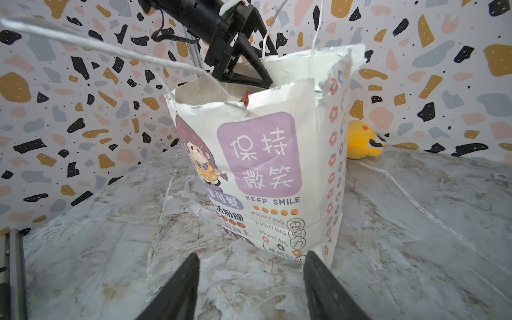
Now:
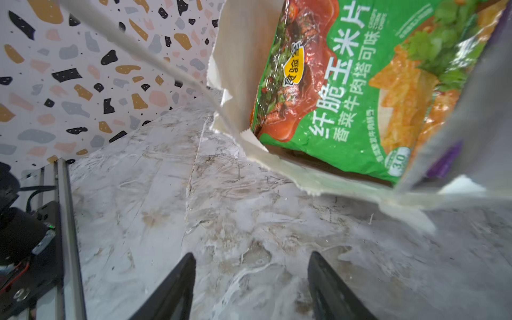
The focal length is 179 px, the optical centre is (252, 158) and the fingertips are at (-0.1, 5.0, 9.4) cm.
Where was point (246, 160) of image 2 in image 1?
[206, 218]
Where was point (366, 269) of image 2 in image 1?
[295, 315]
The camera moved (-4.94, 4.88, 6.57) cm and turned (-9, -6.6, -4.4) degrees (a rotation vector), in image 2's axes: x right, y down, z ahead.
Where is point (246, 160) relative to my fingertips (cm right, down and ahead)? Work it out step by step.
Match in image 1: (206, 218)
Lens distortion: small, but non-square pixels can throw off triangulation
Estimated depth ≈ 35.1 cm
Right of the camera = (x - centre x) * depth / focal length = (246 - 252) * 35.1 / 179 = -1.2 cm
Down from the camera = (y - centre y) * depth / focal length = (160 - 158) * 35.1 / 179 = 0.4 cm
Offset = (right, down, depth) - fingertips = (-1.2, 0.4, 35.1) - (-0.1, 5.0, 9.4) = (-1.1, -4.6, 25.7) cm
If I closed now, would that point be between the fingertips? no
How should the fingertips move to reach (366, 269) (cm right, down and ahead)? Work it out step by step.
Match in image 1: (295, 315)
Lens distortion: small
Without the rotation = (295, 315) rotated by (9, 6.6, 4.4) degrees = (301, 278)
Parallax in x = 301 - 366 = -65 px
Pixels from centre = 301 - 252 = 49 px
Depth = (focal length * move right - pixels from centre * move ahead) / parallax = (179 * (-4.94) - 49 * 6.57) / (-65) = (-884.26 - 321.93) / (-65) = -1206.19 / (-65) = 18.6 cm
Right of the camera ≈ 11.9 cm
Down from the camera ≈ 10.8 cm
Offset = (right, down, depth) - fingertips = (11.9, 10.8, 18.6) - (-0.1, 5.0, 9.4) = (12.0, 5.8, 9.2) cm
If I closed now, would that point be between the fingertips? no
